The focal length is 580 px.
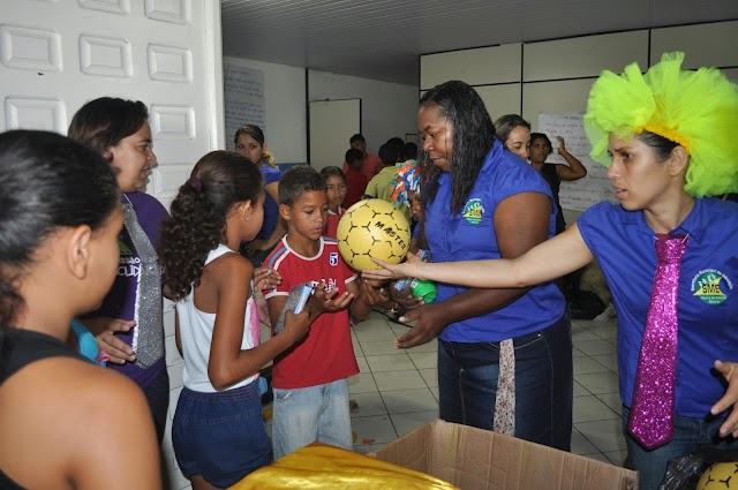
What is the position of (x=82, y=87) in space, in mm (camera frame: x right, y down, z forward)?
(-1217, -671, 2480)

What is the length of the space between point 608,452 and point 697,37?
18.1 ft

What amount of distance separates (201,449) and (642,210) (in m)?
1.48

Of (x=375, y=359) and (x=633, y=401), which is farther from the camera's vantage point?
(x=375, y=359)

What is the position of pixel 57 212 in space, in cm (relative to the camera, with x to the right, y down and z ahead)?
(-45, -5, 85)

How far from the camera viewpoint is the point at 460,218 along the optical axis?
1888 millimetres

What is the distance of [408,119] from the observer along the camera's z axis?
1280cm

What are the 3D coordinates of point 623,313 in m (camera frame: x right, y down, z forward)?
(0.69, 0.18, 1.58)

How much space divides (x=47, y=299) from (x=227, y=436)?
1.09m

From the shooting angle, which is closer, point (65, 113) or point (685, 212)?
point (685, 212)

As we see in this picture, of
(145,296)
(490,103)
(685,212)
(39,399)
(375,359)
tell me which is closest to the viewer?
(39,399)

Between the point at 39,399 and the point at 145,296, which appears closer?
the point at 39,399

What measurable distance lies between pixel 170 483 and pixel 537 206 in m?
2.08

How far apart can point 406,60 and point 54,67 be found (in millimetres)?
7673

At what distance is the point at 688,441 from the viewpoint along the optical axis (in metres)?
1.47

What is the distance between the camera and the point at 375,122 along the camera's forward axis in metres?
11.9

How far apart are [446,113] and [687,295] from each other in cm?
88

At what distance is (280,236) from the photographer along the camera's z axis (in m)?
3.82

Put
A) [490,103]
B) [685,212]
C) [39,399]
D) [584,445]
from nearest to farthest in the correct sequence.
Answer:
1. [39,399]
2. [685,212]
3. [584,445]
4. [490,103]

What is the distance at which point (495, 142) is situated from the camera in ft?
6.35

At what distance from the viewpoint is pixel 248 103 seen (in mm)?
9297

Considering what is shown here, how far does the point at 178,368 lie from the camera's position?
112 inches

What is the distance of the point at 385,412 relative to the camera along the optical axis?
395 cm
